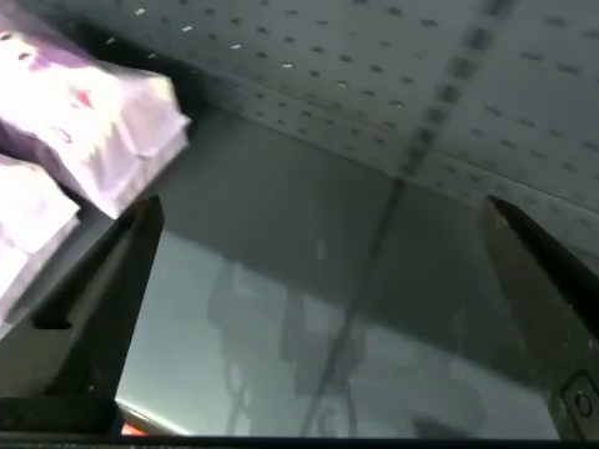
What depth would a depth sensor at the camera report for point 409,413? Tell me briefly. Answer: Point 409,413 has a depth from the camera of 12.0 inches.
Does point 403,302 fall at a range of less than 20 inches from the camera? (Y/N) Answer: Y.
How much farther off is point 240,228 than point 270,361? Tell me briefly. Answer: Relative to point 270,361, point 240,228 is further back by 2.2 inches.
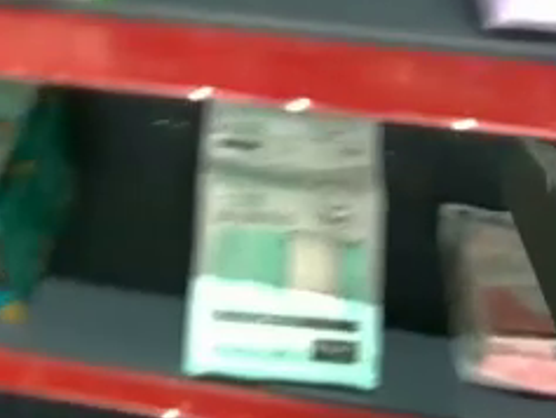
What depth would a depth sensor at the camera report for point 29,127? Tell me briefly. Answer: Point 29,127 has a depth from the camera of 26.1 inches.
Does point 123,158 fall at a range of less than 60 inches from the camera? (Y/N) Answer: Y.
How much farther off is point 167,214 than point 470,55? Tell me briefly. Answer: Relative to point 470,55, point 167,214 is further back by 15.3 inches.
